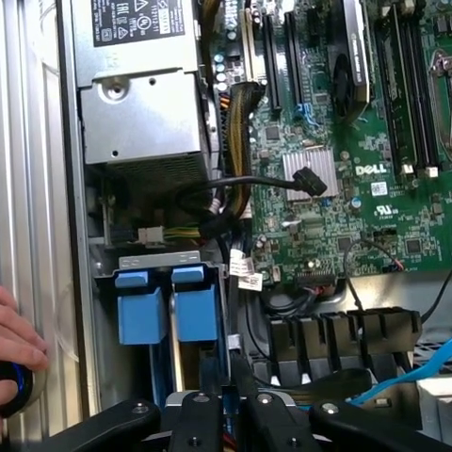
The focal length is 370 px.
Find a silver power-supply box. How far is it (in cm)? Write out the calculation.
Position in the image: (136, 46)
Opposite edges: (80, 99), (200, 89)
Apparent size = sqrt((200 - 80)^2 + (99 - 89)^2) = 120 px
Physical size ≈ 6.5 cm
Distance from the camera = focal length * physical size / apparent size = 370 * 6.5 / 120 = 20.0 cm
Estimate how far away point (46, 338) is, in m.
0.369
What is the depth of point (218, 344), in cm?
20.1
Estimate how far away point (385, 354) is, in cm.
24.6
